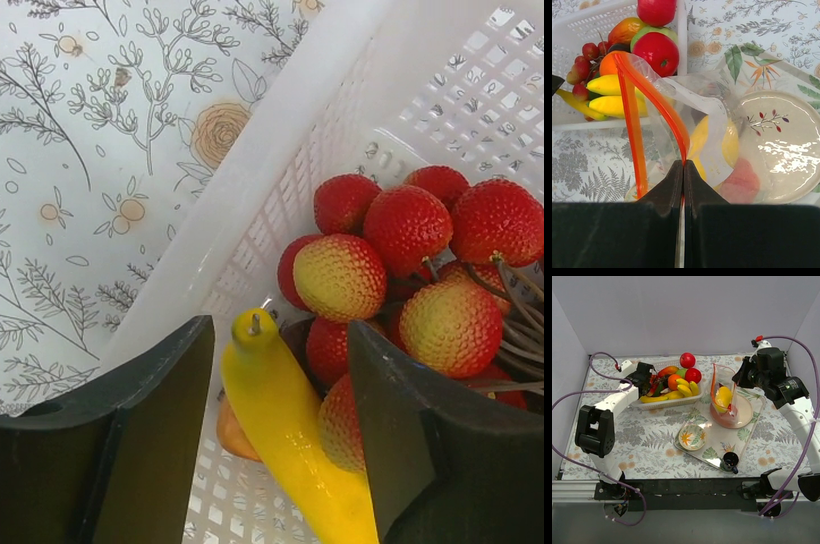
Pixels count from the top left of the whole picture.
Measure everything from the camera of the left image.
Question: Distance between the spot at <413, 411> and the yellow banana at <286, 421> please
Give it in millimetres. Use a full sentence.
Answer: The vector from the spot at <413, 411> to the yellow banana at <286, 421> has a length of 106 mm.

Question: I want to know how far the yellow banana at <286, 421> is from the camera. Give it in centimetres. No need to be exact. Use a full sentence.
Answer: From the viewpoint of this photo, the yellow banana at <286, 421> is 17 cm away.

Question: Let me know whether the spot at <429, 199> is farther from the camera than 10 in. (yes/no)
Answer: No.

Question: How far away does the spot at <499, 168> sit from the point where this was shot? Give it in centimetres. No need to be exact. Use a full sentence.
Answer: The spot at <499, 168> has a depth from the camera of 23 cm.

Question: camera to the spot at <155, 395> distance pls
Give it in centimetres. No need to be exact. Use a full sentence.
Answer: In camera coordinates, the spot at <155, 395> has a depth of 9 cm.

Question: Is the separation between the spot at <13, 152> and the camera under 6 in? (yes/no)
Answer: No.

